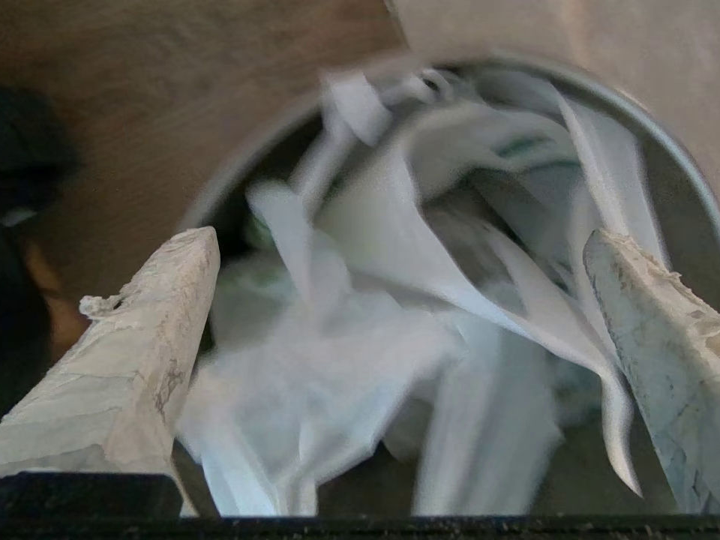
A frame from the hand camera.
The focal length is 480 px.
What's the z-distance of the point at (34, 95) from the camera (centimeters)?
Maybe 33.5 cm.

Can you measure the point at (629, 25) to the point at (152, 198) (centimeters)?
They're about 46.3 cm apart.

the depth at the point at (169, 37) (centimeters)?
39.6 cm from the camera.

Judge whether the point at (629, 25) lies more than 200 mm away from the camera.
yes

